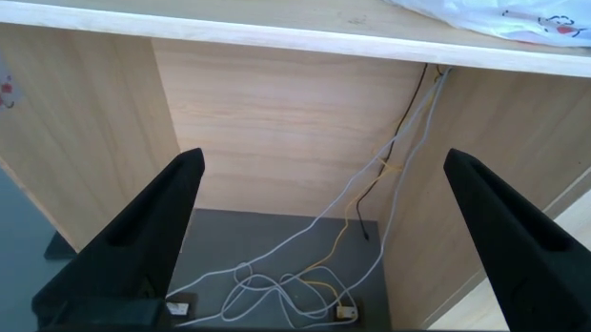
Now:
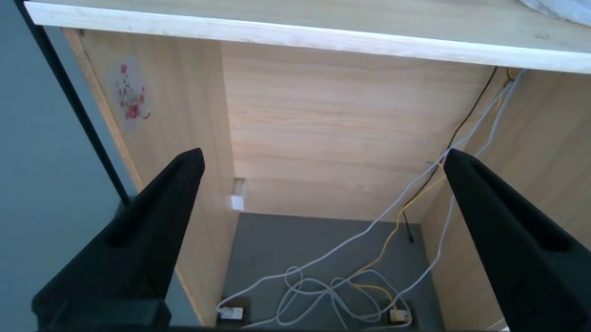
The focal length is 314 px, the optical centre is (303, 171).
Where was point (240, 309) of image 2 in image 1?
[185, 305]
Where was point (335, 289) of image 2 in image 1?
[283, 285]
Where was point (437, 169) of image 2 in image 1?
[384, 165]
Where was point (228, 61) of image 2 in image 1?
[161, 56]
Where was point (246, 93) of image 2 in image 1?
[183, 87]
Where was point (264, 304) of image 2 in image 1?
[210, 300]
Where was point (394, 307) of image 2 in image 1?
[339, 304]
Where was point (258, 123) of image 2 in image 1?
[200, 118]
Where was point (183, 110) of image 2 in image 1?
[89, 102]
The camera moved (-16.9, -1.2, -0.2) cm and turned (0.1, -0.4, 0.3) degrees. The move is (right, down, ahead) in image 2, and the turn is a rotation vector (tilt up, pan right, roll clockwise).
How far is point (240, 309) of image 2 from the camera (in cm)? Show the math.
Match in image 1: (185, 305)
Lens distortion: small
With the camera's turn undone = (185, 305) rotated by (-0.1, 0.4, -0.3) degrees = (188, 306)
Parallax in x = 188 − 240 = -52 px
Pixels from centre = 188 − 303 = -115 px
Depth = (focal length × move right − pixels from centre × move ahead) ÷ parallax = (314 × (-16.9) − (-115) × (-0.2)) ÷ (-52) = (-5306.6 − 23) ÷ (-52) = -5329.6 ÷ (-52) = 102.5 cm
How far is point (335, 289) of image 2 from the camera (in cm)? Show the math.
Match in image 1: (283, 285)
Lens distortion: small
With the camera's turn undone = (283, 285) rotated by (-0.1, 0.4, -0.3) degrees = (286, 286)
Parallax in x = 286 − 335 = -49 px
Pixels from centre = 286 − 303 = -17 px
Depth = (focal length × move right − pixels from centre × move ahead) ÷ parallax = (314 × (-16.9) − (-17) × (-0.2)) ÷ (-49) = (-5306.6 − 3.4) ÷ (-49) = -5310 ÷ (-49) = 108.4 cm
